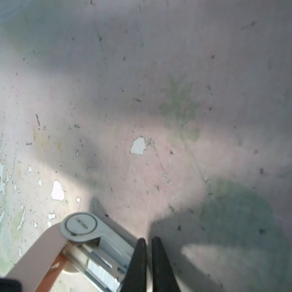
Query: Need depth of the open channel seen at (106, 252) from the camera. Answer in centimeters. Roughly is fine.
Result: 10 centimeters.
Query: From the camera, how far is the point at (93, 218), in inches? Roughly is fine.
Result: 4 inches.
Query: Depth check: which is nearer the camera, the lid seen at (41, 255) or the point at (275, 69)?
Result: The point at (275, 69).
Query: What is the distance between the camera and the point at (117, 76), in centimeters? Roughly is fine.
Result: 11 centimeters.
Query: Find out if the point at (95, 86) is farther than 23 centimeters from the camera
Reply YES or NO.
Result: NO.
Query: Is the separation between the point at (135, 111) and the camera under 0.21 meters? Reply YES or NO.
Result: YES.
